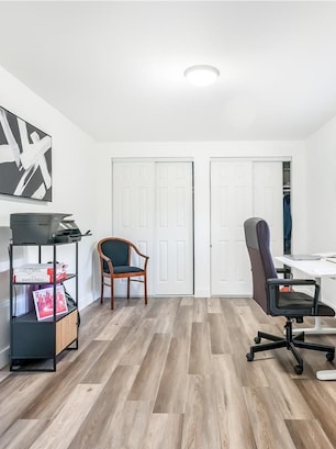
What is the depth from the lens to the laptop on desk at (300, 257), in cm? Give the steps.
Opposite edges: (286, 257), (321, 257)
Physical size across the line of sight ≈ 33.8 cm
Apparent size = 321 − 286 = 35 px
Focal length ≈ 300 px
Distance from the camera = focal length × physical size / apparent size = 300 × 33.8 / 35 = 289.7 cm
